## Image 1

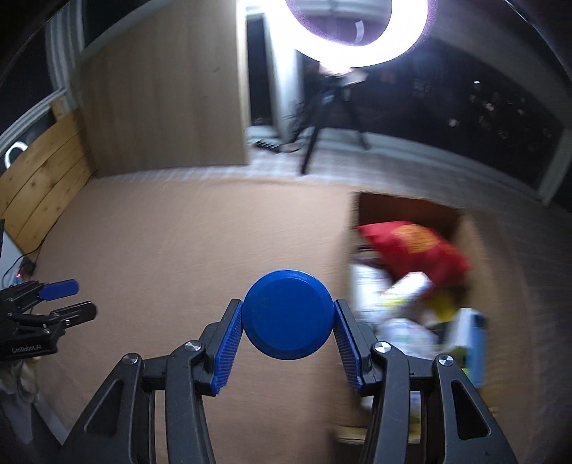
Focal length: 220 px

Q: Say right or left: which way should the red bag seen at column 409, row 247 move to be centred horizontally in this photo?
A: Left.
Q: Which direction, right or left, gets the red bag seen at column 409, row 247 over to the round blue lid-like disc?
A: Left.
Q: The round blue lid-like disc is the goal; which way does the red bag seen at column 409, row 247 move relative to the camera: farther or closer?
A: Closer.
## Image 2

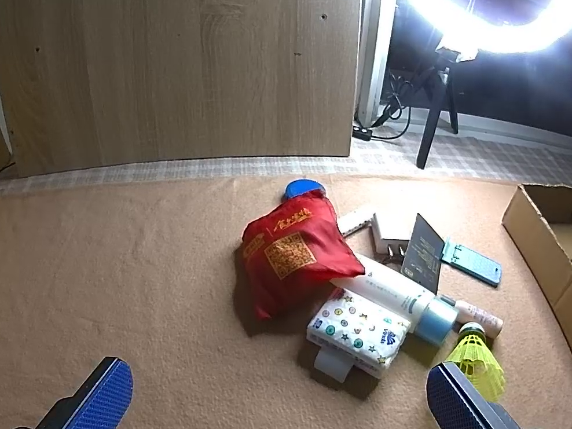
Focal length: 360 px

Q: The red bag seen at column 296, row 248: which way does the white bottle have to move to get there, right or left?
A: Left.
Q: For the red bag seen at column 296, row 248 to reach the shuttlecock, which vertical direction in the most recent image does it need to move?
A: Down.
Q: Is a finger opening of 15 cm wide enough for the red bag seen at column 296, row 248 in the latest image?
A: Yes.
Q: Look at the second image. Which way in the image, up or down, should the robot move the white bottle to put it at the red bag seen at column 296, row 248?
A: Up.
